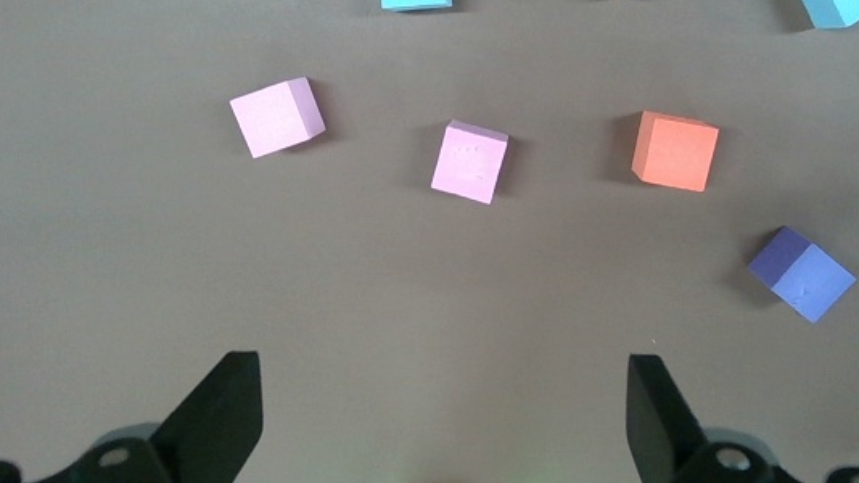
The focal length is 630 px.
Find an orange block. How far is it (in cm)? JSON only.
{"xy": [676, 147], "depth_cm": 58.4}
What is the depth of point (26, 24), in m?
0.652
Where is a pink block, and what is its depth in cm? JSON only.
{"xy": [279, 116], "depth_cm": 59.9}
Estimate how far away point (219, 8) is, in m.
0.641
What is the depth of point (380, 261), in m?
0.685
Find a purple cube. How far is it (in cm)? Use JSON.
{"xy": [793, 268], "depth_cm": 60.1}
